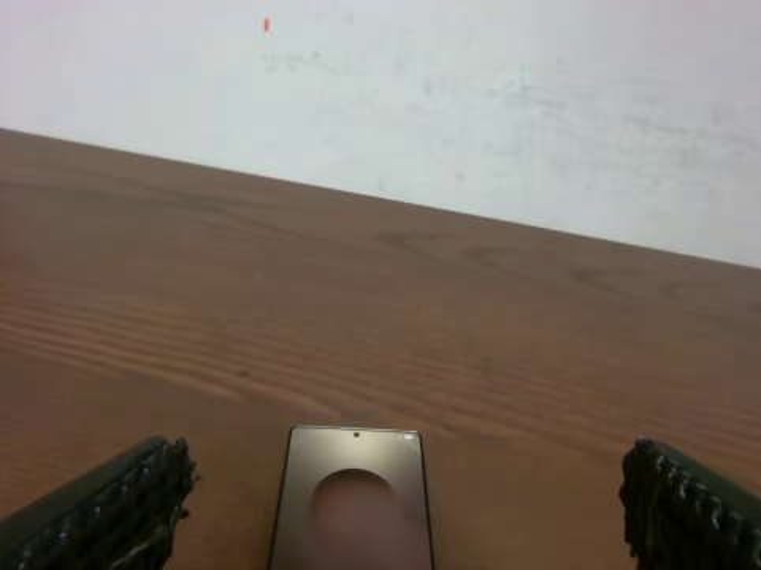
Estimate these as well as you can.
Q: Must the end effector translate rightward to align with the phone?
A: no
Q: The phone — how far ahead of the fingertips along the approach axis? Measure in cm.
A: 12.1cm
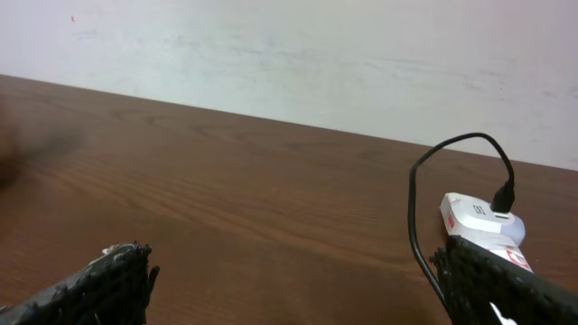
Q: Must the end effector translate rightward to align with the white adapter?
A: yes
Q: The white adapter — how far ahead of the fingertips along the approach axis? Measure in cm.
A: 18.0cm
